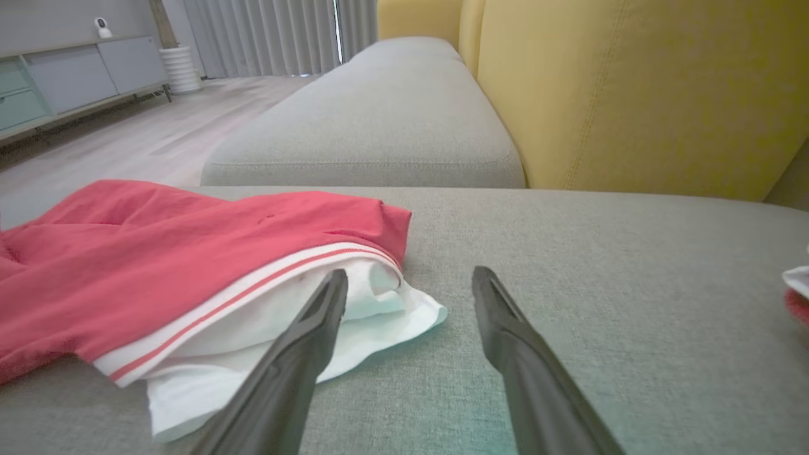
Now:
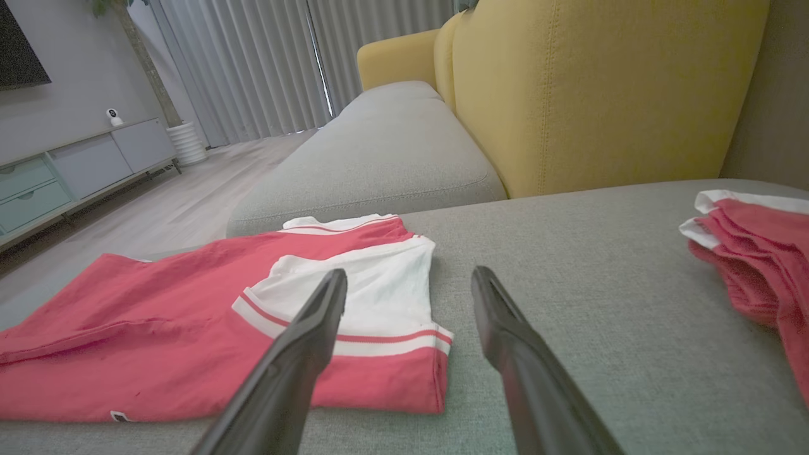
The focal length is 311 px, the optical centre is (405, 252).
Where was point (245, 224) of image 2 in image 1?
[223, 169]
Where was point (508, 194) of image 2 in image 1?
[527, 181]
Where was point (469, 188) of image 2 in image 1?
[487, 167]
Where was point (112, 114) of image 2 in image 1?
[101, 23]
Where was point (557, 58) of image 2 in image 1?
[627, 25]
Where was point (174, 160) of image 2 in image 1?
[165, 86]
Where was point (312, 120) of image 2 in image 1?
[319, 64]
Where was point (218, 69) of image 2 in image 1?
out of view
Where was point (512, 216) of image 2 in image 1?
[546, 213]
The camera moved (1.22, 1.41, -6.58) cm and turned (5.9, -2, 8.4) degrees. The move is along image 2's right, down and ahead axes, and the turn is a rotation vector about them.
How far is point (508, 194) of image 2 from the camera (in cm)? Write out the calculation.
In image 1: (527, 181)
Lens distortion: small
With the camera's turn undone = (527, 181) rotated by (-5.9, 2, -8.4) degrees = (528, 196)
Shift in x = 528 - 508 = 20 px
Pixels from centre = 528 - 405 = 123 px
Depth = (focal length * move right - pixels from centre * move ahead) / shift = (311 * 1.22 - 123 * (-6.58)) / 20 = (379.42 - (-809.34)) / 20 = 1188.76 / 20 = 59.4 cm
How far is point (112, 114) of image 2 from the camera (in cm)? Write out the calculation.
In image 1: (101, 23)
Lens distortion: too large to triangulate
Depth ~ 238.8 cm
